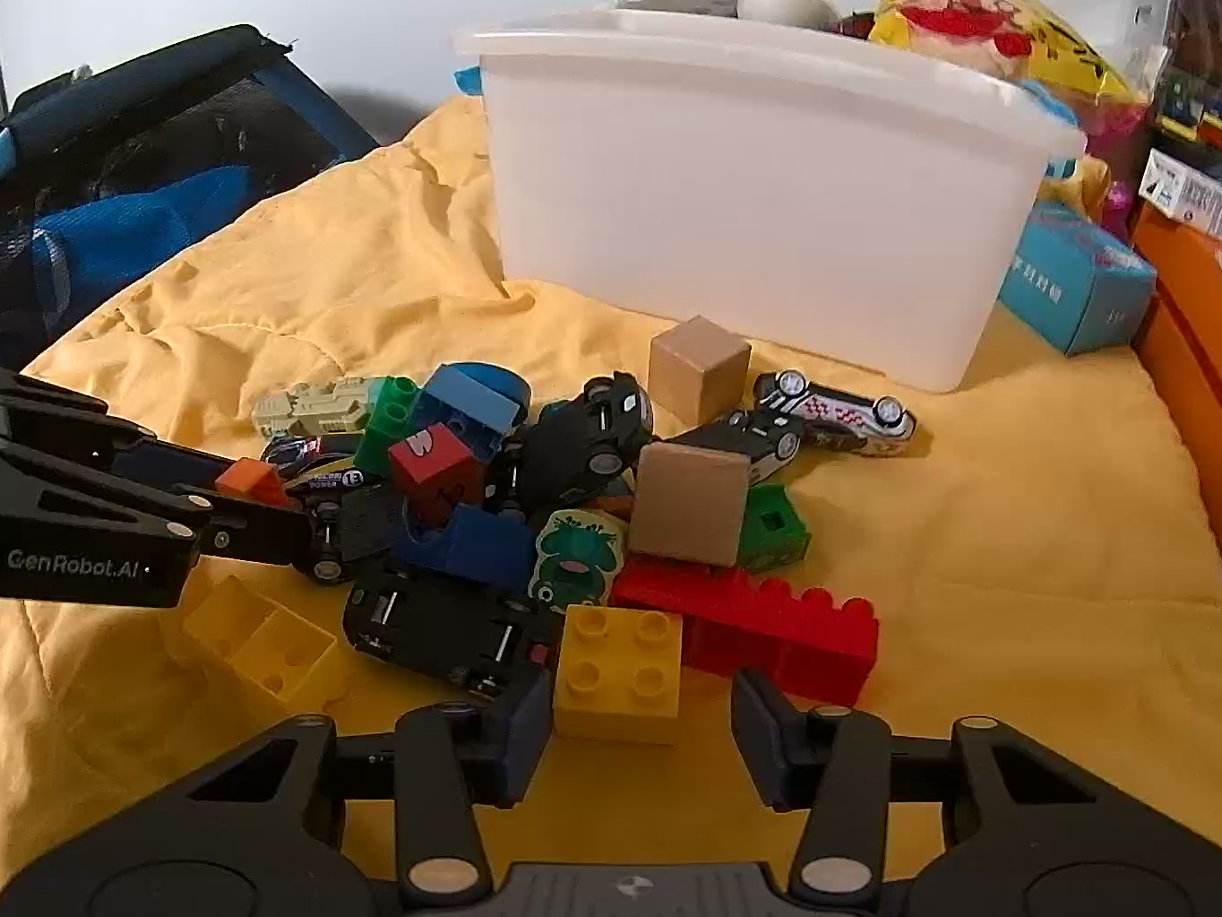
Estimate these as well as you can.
Query: Distance of the yellow square brick @ (622, 671) from the lens?
Result: 0.167 m
Query: Before I do anything, I need to know how wide the yellow square brick @ (622, 671) is.
Result: 0.031 m
Query: I'd like to know which is nearer the camera: the red long brick @ (761, 631) or the teal box.
Result: the red long brick
Query: Please give distance of the yellow square brick @ (622, 671) from the teal box @ (1074, 277).
Result: 0.351 m
